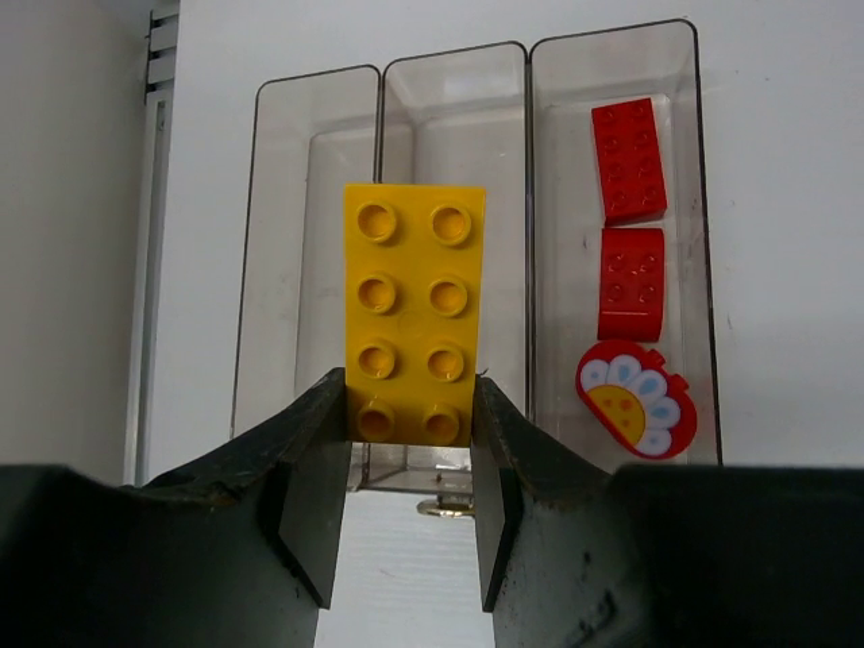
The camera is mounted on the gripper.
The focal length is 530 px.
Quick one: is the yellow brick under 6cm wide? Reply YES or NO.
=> YES
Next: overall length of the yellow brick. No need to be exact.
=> 6cm
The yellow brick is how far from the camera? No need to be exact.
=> 12cm
